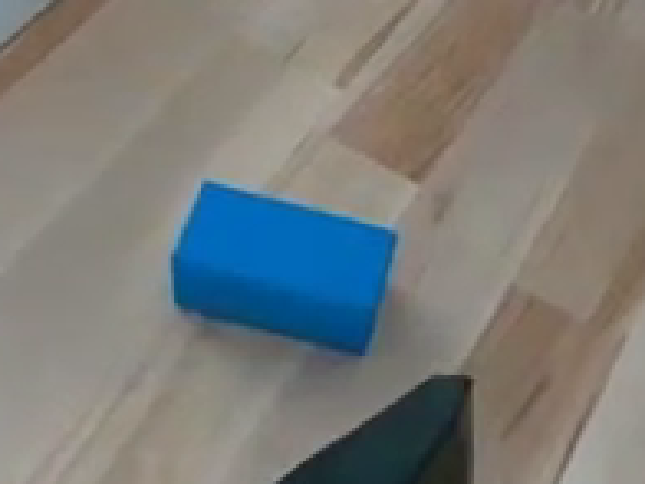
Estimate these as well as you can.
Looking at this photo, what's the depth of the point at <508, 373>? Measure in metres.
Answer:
Roughly 0.346 metres from the viewpoint.
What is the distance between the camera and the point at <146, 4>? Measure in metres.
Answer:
Close to 0.419 metres.
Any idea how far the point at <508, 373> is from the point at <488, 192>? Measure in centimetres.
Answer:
Around 7.2 centimetres.
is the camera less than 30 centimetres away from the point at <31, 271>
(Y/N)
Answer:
N.
